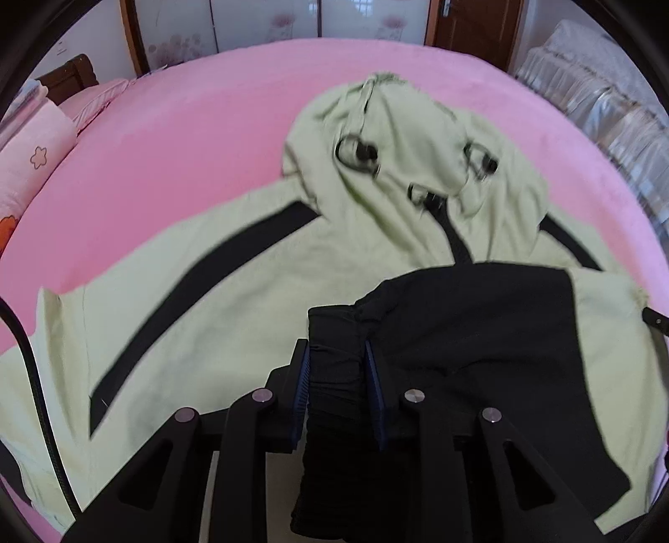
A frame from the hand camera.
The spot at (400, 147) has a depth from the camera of 20.1 cm.
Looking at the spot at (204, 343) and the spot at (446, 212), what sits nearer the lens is the spot at (204, 343).
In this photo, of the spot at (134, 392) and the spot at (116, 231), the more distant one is the spot at (116, 231).
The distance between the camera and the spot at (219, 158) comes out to 24.1 cm.
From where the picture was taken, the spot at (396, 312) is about 14.9 cm away.
